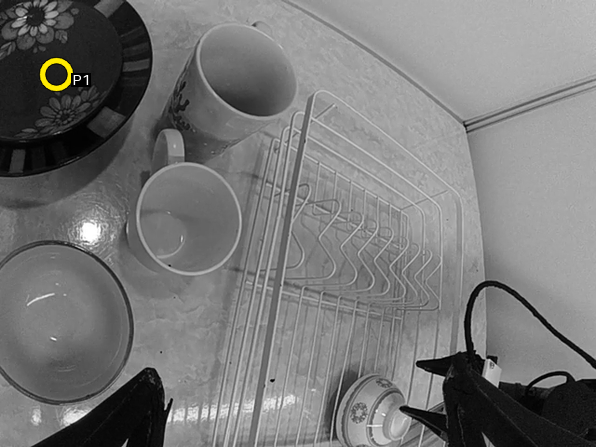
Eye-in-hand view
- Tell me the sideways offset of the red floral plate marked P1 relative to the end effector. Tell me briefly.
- Around 21.1 cm left.
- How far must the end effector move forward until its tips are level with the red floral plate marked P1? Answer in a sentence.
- The red floral plate marked P1 is 18.5 cm ahead.
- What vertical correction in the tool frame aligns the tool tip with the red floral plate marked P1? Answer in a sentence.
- Go 11.1 cm up.
